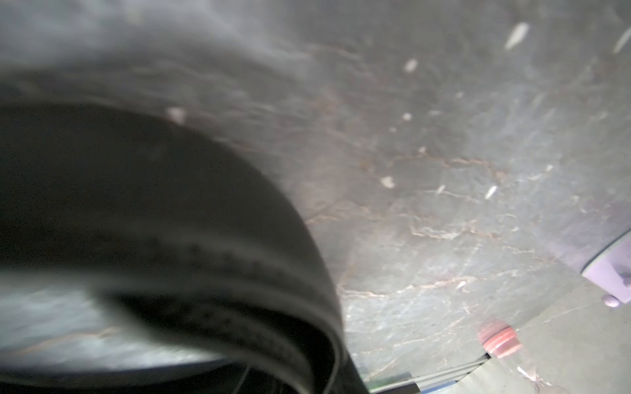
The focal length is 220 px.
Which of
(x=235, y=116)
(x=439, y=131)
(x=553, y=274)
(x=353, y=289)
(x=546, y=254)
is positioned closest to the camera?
(x=235, y=116)

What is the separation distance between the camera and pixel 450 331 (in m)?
0.205

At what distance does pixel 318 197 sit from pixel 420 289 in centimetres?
10.2

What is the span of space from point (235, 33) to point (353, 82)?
0.026m

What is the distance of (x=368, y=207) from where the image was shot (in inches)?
2.97

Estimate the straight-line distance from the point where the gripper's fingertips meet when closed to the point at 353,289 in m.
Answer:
0.025

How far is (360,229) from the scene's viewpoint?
81 millimetres

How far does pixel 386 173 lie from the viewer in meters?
0.070

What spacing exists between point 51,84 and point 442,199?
10.9 centimetres

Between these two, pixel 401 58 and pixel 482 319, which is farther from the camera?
pixel 482 319

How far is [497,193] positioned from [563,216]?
88 millimetres

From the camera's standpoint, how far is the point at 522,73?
0.214 feet

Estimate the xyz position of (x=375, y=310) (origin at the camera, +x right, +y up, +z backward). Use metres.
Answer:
(0.038, -0.059, -0.124)

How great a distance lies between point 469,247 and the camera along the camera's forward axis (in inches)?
4.70

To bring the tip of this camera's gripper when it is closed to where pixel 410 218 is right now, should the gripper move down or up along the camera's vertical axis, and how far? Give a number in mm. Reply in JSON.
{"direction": "up", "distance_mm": 43}

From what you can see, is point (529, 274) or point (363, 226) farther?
point (529, 274)

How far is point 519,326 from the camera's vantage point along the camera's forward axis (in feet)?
1.017

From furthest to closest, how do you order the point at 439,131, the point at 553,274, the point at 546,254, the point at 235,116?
the point at 553,274
the point at 546,254
the point at 439,131
the point at 235,116

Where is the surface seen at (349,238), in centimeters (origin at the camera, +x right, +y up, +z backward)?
(1.6, -1.4, -8.2)

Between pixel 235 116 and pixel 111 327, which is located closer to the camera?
pixel 235 116

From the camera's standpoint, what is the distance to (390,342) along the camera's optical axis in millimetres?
165

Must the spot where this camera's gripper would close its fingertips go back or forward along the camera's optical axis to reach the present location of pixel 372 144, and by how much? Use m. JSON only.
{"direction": "back", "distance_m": 0.033}

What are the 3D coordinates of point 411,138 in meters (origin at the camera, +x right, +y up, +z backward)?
(0.031, 0.016, -0.065)

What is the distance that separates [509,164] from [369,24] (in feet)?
0.274

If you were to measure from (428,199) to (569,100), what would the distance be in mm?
58

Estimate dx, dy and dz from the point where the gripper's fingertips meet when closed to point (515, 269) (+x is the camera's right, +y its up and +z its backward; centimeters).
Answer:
(15.6, 0.1, -7.0)

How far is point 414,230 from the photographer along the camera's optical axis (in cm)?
9.3
